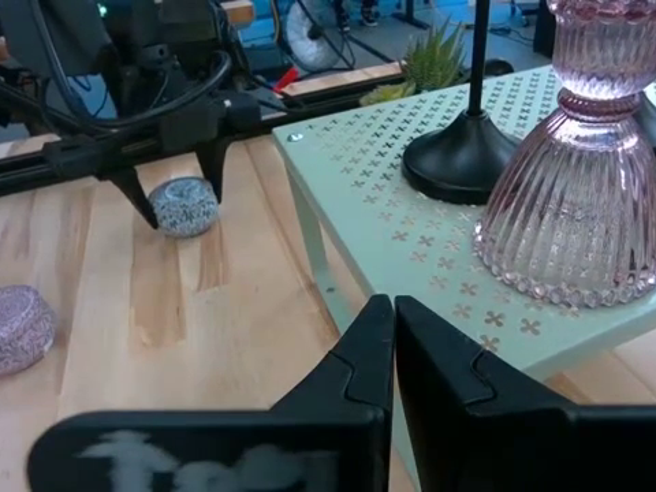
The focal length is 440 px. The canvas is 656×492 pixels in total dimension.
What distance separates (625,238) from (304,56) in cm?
335.6

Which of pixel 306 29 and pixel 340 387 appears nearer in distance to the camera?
pixel 340 387

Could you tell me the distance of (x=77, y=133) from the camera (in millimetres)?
347

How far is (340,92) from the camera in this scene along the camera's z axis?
680 mm

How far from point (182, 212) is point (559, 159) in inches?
13.98

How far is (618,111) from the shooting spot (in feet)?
0.425

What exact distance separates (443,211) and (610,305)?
0.079 meters

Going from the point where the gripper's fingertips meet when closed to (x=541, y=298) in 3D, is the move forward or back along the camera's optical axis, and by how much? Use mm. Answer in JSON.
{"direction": "forward", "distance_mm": 42}

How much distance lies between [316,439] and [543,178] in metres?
0.138

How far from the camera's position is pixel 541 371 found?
0.437 ft

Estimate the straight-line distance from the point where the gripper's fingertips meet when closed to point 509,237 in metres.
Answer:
0.070

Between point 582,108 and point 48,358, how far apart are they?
0.378 meters

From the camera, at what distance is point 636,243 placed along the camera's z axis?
138 mm

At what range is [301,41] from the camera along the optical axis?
3198mm

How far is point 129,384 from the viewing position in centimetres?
31.5

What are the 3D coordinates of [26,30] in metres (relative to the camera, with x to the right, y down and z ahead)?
(-0.193, -0.138, 0.297)

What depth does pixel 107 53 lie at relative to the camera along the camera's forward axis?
322 mm

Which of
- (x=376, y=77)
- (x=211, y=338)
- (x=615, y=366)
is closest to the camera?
(x=615, y=366)

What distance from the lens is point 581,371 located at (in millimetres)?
273

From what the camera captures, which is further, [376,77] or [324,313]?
[376,77]

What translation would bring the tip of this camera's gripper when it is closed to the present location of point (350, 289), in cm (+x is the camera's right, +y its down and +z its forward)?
(0.1, 1.7, 25.3)

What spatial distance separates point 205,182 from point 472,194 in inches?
12.35

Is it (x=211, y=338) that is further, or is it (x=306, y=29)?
(x=306, y=29)

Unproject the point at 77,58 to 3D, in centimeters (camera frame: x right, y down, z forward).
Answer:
(-16.9, -12.7, 31.0)

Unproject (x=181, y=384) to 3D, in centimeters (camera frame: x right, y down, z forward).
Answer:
(-9.9, 9.4, 30.9)

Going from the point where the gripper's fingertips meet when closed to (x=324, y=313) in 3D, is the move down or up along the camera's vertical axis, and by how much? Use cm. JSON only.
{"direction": "down", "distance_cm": 3.4}

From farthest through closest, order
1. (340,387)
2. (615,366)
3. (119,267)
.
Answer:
(119,267) → (615,366) → (340,387)
